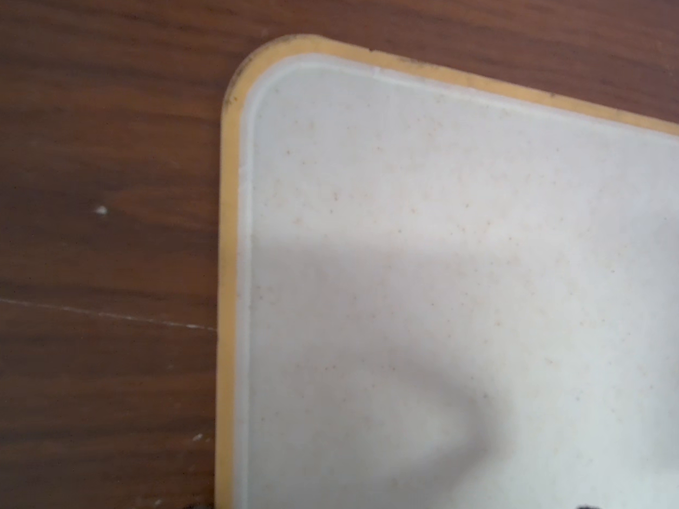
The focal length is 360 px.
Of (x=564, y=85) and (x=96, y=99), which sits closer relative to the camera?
(x=96, y=99)

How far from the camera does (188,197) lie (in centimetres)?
10.4

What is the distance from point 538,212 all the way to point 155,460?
0.13 m

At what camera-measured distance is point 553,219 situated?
0.12 meters

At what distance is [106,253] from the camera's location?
0.327 ft

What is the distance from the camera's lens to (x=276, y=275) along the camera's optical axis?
102 mm

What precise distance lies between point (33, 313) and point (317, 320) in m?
0.07

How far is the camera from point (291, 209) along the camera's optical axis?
0.10m

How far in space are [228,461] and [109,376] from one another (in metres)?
0.04

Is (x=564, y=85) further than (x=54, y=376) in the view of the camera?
Yes

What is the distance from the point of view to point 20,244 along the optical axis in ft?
0.32

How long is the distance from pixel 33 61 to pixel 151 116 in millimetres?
26

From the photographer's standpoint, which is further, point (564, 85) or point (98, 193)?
point (564, 85)

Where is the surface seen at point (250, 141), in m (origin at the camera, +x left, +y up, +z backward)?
(0.023, 0.027, -0.106)

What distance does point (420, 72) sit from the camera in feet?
0.38

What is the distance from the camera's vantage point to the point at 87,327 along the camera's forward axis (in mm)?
97

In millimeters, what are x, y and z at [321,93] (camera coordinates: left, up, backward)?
(4, 41, -110)

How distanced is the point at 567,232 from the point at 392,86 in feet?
0.24

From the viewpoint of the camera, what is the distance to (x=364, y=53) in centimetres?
11.4

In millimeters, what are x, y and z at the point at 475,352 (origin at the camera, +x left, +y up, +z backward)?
(-43, -29, -108)

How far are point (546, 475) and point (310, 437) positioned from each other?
0.08m
